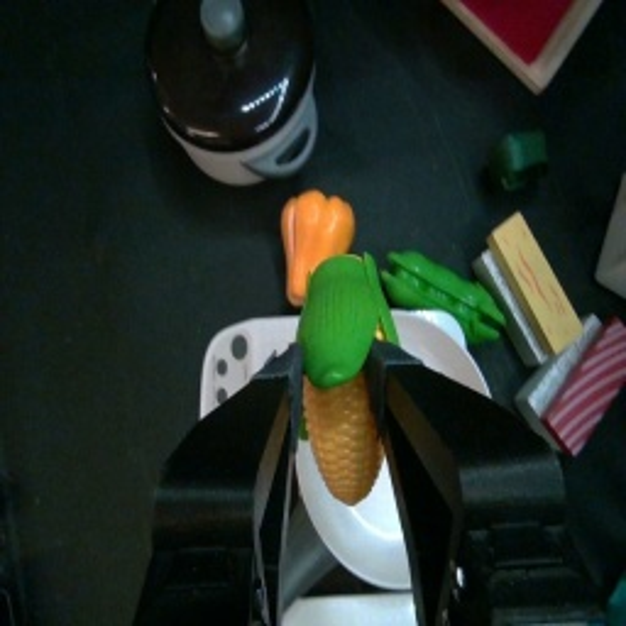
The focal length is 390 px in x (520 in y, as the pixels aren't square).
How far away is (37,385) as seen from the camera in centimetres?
29.9

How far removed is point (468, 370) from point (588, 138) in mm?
211

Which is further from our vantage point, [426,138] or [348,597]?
[426,138]

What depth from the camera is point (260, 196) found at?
0.32 meters

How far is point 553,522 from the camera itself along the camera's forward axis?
7.1cm

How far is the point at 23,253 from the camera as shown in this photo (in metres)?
0.32

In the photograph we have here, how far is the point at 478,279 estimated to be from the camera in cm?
30.1

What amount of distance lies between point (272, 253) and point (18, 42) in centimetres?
28.6

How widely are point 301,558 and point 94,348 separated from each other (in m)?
0.20

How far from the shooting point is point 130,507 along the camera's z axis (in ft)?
0.93

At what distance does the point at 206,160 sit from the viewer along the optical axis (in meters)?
0.27

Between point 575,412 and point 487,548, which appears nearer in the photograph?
point 487,548

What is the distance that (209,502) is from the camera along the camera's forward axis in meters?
0.07

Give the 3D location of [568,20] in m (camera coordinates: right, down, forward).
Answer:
(0.185, -0.159, 0.277)

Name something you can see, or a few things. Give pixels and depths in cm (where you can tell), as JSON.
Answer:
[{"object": "corn", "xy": [343, 382]}, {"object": "white bowl", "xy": [368, 526], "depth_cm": 25.6}, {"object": "orange carrot", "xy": [311, 235], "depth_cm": 27.1}, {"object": "pan", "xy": [233, 94], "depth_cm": 24.6}]

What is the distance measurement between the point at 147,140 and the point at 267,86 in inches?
5.62

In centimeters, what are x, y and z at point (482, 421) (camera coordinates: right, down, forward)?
(3.7, 1.8, 8.4)

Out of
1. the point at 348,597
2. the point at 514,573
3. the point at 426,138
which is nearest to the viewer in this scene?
the point at 514,573
